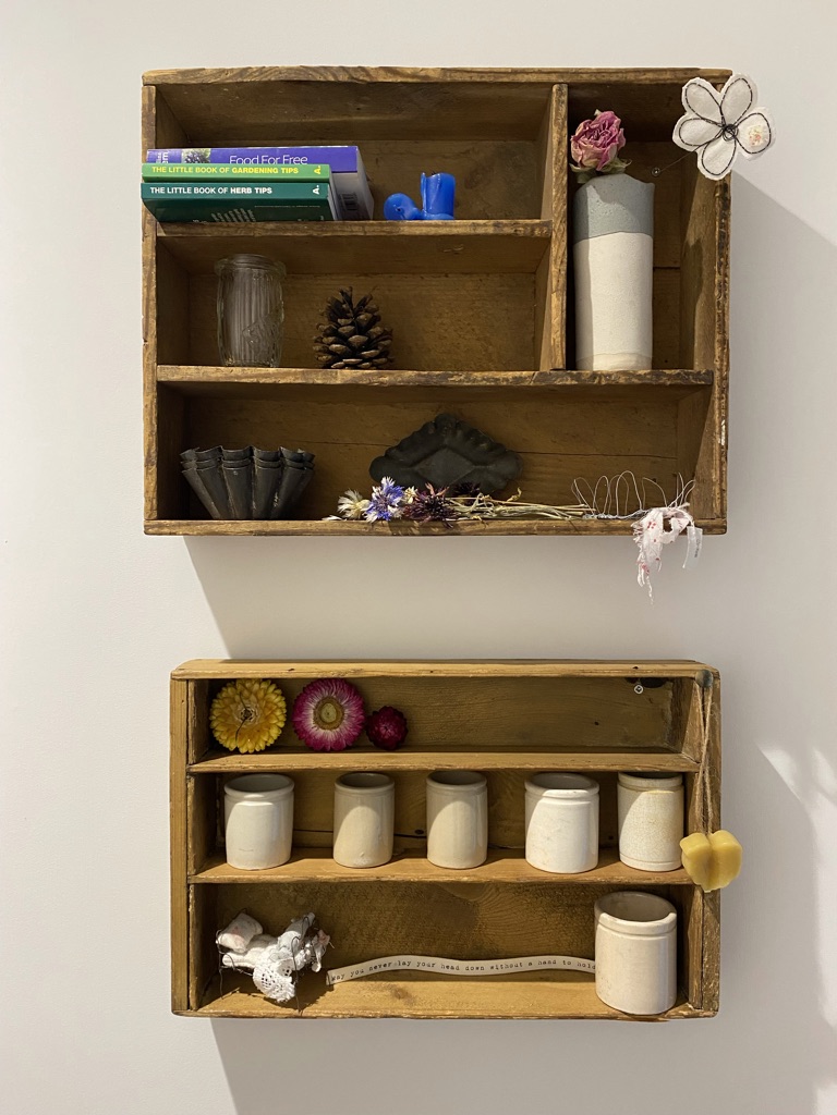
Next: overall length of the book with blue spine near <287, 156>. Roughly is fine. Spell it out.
twelve centimetres
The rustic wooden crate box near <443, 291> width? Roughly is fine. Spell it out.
thirty-six centimetres
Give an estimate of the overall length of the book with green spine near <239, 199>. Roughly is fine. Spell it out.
eleven centimetres
